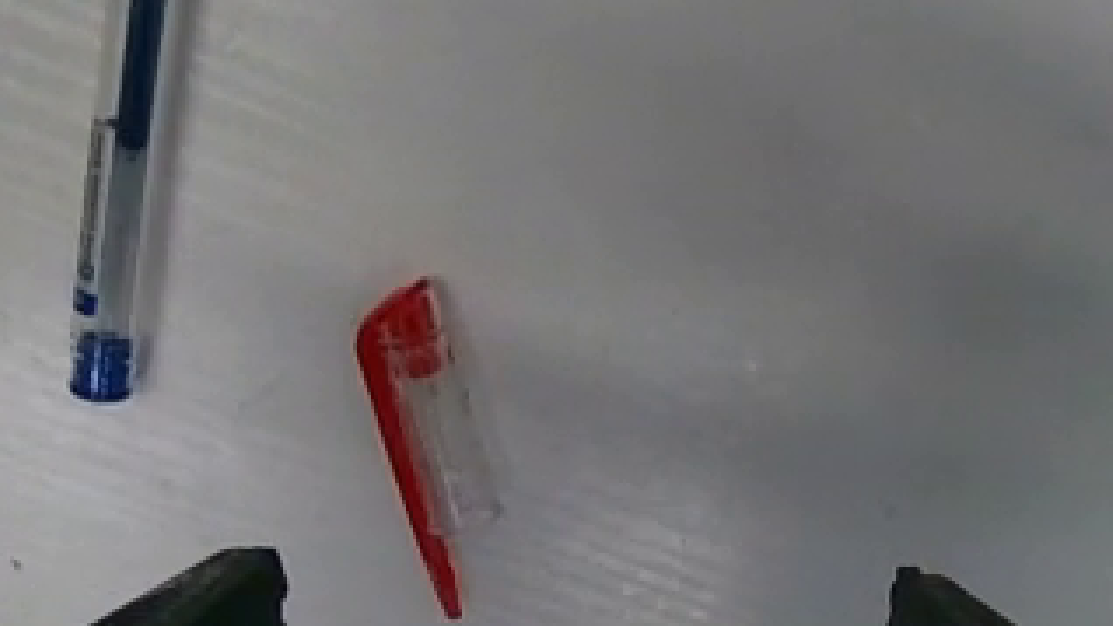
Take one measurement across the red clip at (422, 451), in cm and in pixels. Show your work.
Physical size ≈ 1.2 cm
Endpoints: (391, 460), (476, 438)
Apparent size = √((476 − 391)² + (460 − 438)²) = 88 px
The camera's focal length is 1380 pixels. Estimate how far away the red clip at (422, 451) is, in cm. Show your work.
Distance from the camera = focal length × physical size / apparent size = 1380 × 1.2 / 88 = 18.8 cm
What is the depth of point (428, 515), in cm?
19.9
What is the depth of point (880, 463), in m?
0.206
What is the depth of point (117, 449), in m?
0.192
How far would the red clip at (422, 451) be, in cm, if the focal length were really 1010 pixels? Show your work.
Distance from the camera = focal length × physical size / apparent size = 1010 × 1.2 / 88 = 13.8 cm
